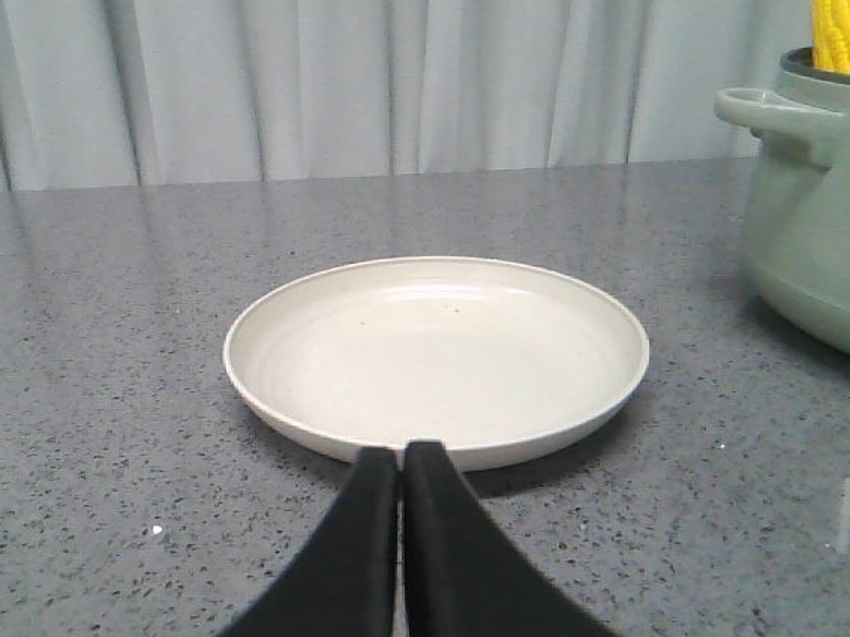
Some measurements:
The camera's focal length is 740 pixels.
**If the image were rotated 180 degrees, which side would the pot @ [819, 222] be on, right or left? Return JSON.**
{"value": "left"}

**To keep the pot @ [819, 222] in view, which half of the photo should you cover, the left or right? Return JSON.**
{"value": "left"}

